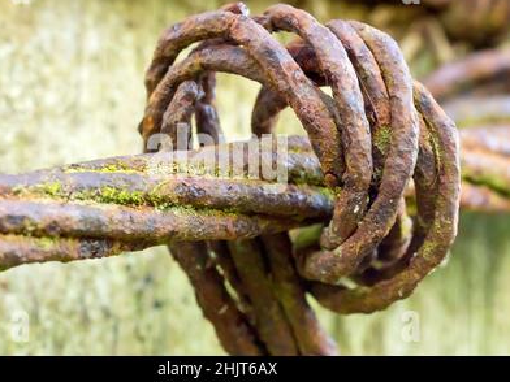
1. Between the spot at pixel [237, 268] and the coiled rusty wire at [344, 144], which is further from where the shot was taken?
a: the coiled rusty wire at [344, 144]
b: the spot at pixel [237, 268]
b
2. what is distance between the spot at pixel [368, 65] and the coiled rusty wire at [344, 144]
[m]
0.011m
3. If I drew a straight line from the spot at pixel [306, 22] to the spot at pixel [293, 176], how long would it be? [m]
0.022m
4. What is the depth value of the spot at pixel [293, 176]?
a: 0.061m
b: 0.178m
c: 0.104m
b
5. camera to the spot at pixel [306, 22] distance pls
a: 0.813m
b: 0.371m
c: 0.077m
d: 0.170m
d
